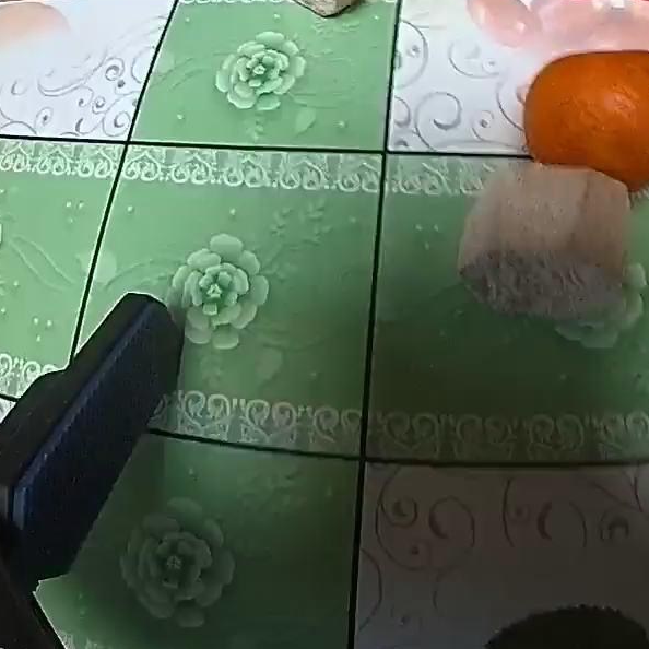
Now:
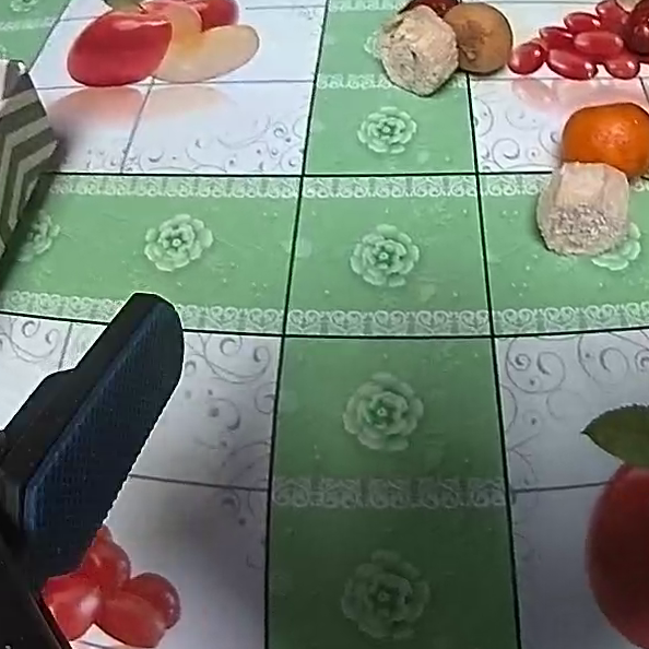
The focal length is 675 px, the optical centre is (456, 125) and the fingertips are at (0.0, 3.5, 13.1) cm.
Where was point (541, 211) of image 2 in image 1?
[475, 238]
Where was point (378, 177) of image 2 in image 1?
[231, 151]
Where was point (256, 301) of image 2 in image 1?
[34, 348]
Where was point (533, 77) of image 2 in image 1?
out of view
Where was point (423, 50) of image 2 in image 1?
out of view
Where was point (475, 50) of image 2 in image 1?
out of view
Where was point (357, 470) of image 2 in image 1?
[132, 643]
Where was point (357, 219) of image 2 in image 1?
[188, 221]
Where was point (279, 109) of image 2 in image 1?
[122, 36]
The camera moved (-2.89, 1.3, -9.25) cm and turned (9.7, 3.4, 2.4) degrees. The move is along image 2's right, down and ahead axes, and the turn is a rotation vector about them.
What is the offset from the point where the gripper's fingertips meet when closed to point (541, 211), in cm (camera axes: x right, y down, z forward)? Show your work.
Same point in image 1: (475, 238)
Lens distortion: small
With the camera's turn undone = (475, 238) rotated by (-9.7, -3.4, -2.4) degrees = (442, 360)
Parallax in y = 360 - 211 = 149 px
Pixels from centre = 360 - 125 = 235 px
Depth = (focal length * move down - pixels from centre * move ahead) / parallax = (675 * 1.3 - 235 * (-9.25)) / 149 = (877.5 - (-2173.75)) / 149 = 3051.25 / 149 = 20.5 cm
Right of the camera = (x - centre x) * depth / focal length = (541 - 456) * 20.5 / 675 = 2.6 cm
Down from the camera = (y - centre y) * depth / focal length = (211 - 125) * 20.5 / 675 = 2.6 cm
From the fingertips = (right, down, depth) - fingertips = (2.6, 2.6, 20.5) - (0.0, 3.5, 13.1) = (2.6, -0.9, 7.4) cm
If I closed now, would that point be between the fingertips? no
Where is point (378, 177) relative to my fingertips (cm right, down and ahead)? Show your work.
Same point in image 1: (231, 151)
Lens distortion: small
With the camera's turn undone = (231, 151) rotated by (-9.7, -3.4, -2.4) degrees = (184, 280)
Parallax in x = 184 - 378 = -194 px
Pixels from centre = 184 - 456 = -272 px
Depth = (focal length * move right - pixels from centre * move ahead) / parallax = (675 * (-2.89) - (-272) * (-9.25)) / (-194) = (-1950.75 - 2516) / (-194) = -4466.75 / (-194) = 23.0 cm
Right of the camera = (x - centre x) * depth / focal length = (378 - 456) * 23.0 / 675 = -2.7 cm
Down from the camera = (y - centre y) * depth / focal length = (177 - 125) * 23.0 / 675 = 1.8 cm
From the fingertips = (right, down, depth) - fingertips = (-2.7, 1.8, 23.0) - (0.0, 3.5, 13.1) = (-2.7, -1.7, 9.9) cm
If I closed now, would that point be between the fingertips? no
